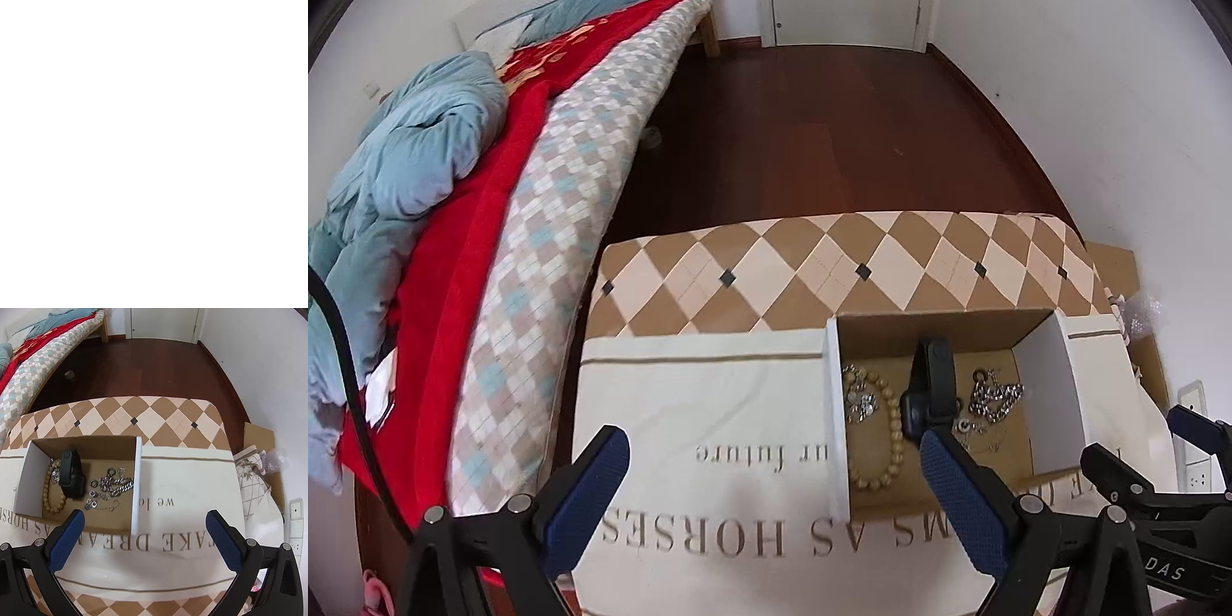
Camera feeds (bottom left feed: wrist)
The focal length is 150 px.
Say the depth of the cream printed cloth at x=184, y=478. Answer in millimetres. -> About 239 millimetres.
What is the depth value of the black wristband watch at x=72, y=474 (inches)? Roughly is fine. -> Roughly 7 inches.
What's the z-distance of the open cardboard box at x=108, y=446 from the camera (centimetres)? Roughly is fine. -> 20 centimetres.
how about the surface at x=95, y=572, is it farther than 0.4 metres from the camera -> no
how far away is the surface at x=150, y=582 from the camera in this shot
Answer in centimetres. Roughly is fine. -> It's 17 centimetres away.
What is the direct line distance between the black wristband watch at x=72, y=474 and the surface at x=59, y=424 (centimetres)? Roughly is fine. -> Around 16 centimetres, point to point.
